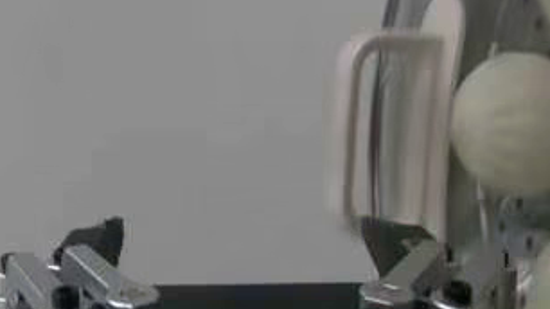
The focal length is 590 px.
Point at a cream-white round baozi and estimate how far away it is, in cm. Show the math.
Pixel: (516, 103)
Opposite edges: (513, 52), (513, 193)
Size in pixels = 193 − 52 = 141 px
True size ≈ 7.5 cm
Depth = focal length × true size / size in pixels = 590 × 7.5 / 141 = 31.4 cm
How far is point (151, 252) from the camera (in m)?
0.561
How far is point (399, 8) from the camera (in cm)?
36.1
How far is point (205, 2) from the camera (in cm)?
56.3
